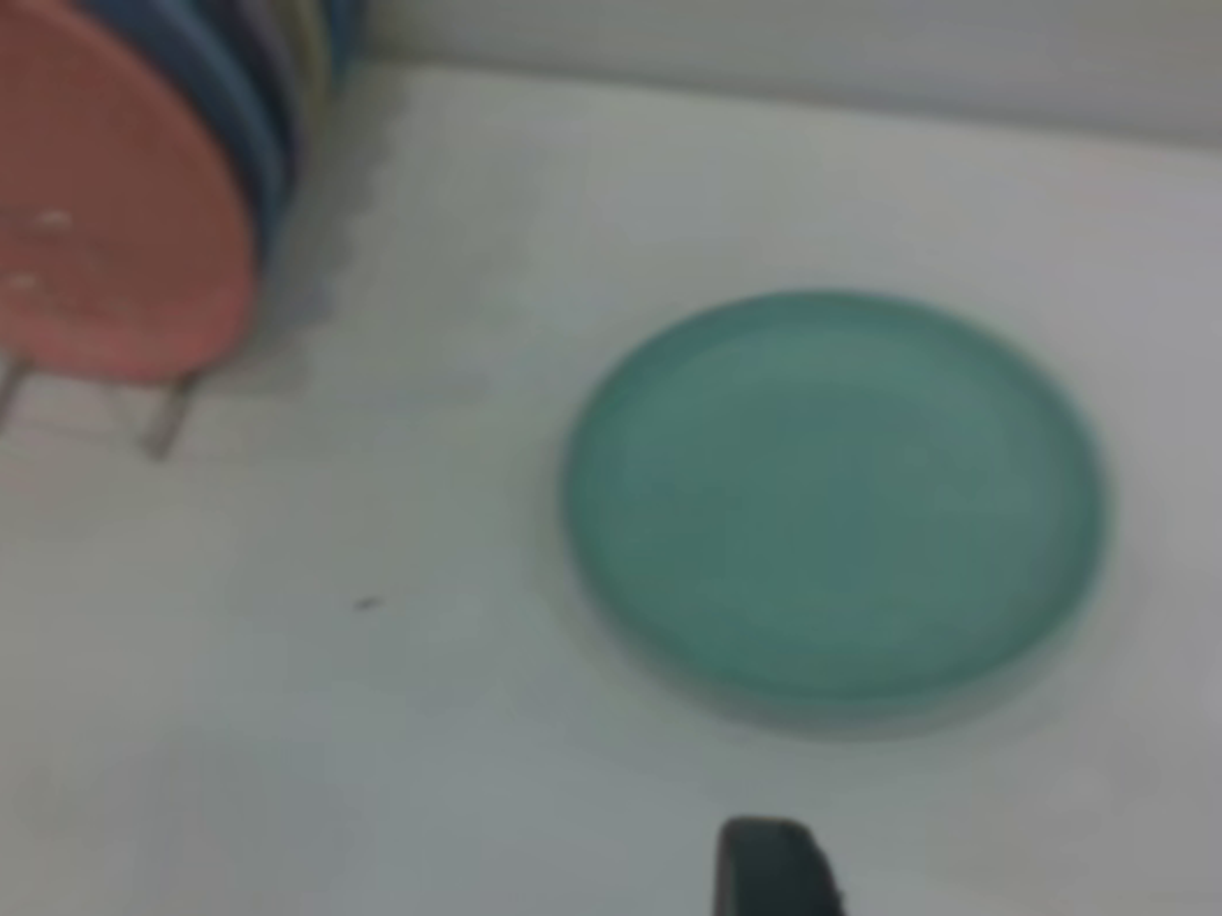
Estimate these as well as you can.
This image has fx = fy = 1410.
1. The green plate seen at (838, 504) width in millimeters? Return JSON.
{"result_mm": 200}
